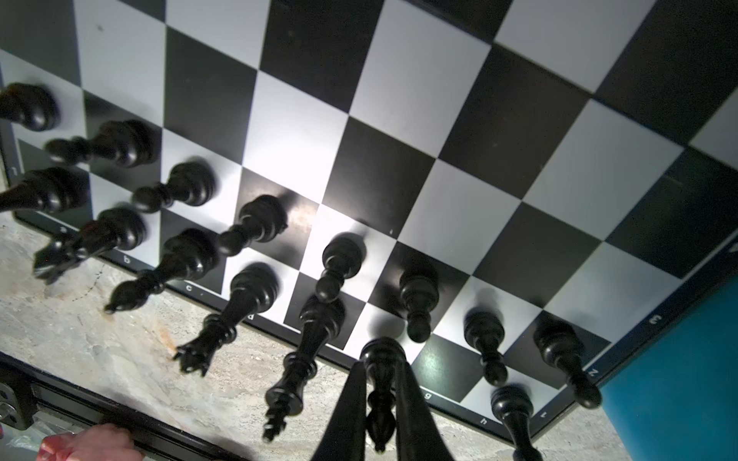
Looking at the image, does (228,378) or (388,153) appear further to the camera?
(228,378)

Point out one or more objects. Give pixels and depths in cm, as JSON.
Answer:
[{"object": "board", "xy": [439, 119], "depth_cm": 8.1}]

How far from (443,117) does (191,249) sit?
0.356 ft

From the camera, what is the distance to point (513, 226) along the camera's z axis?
9.1 cm

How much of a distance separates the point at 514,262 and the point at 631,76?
6.0 cm

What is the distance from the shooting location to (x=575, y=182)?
83 mm

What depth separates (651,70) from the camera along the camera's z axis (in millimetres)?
70

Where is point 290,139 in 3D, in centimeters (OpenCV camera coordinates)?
(-3.1, -2.8, 9.0)

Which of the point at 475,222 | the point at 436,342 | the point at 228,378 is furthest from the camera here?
the point at 228,378

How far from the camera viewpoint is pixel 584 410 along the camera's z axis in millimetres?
142

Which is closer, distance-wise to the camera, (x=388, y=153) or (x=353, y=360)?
(x=388, y=153)

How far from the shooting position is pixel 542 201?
8.7 centimetres

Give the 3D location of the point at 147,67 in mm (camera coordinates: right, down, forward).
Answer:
(-79, -51, 88)

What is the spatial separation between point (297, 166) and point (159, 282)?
6.6cm

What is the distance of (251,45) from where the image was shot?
0.08 metres

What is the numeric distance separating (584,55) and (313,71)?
77 millimetres

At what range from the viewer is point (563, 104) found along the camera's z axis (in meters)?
0.07

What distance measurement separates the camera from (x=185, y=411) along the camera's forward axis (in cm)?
20.0
